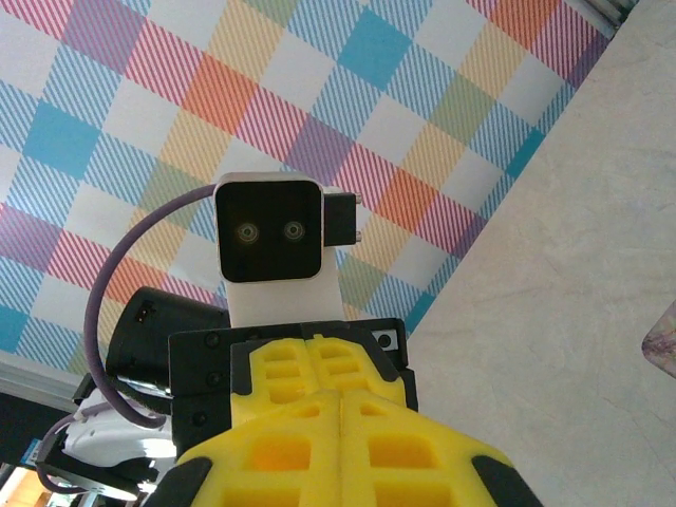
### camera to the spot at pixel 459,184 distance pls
It's roughly 729 mm from the lens.

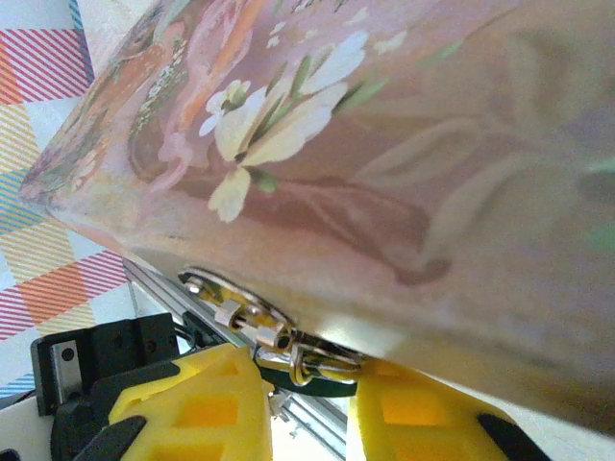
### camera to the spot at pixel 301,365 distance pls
It's roughly 80 mm from the lens.

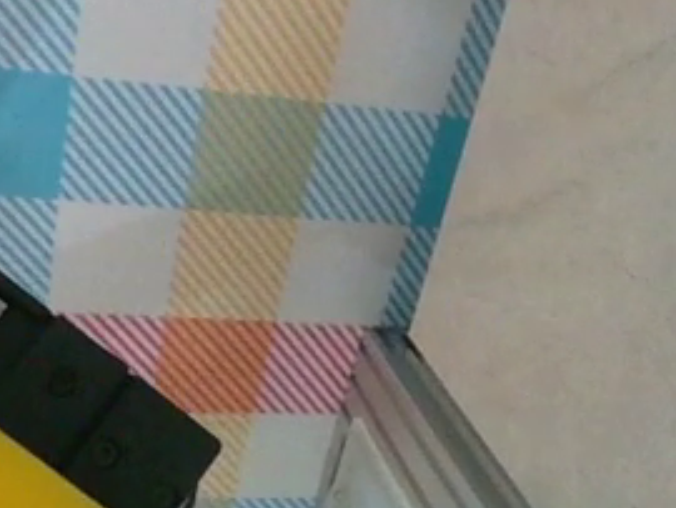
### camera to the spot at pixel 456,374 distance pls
It's roughly 646 mm from the lens.

